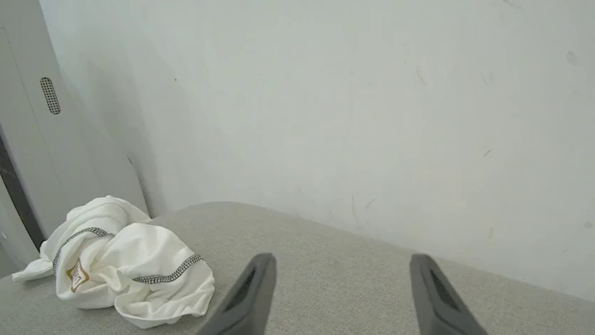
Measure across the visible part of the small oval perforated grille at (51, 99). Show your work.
Actual span ≈ 8.8 cm
Endpoints: (44, 77), (56, 114)
Apparent span = √((56 − 44)² + (114 − 77)²) = 39 px
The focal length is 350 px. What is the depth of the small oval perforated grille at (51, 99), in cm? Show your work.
Distance from the camera = focal length × actual span / apparent span = 350 × 8.8 / 39 = 79.0 cm
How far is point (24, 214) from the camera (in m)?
0.87
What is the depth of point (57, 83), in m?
0.84
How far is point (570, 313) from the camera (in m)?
0.36
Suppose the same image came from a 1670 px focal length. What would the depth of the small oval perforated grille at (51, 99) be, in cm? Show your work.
Distance from the camera = focal length × actual span / apparent span = 1670 × 8.8 / 39 = 376.8 cm
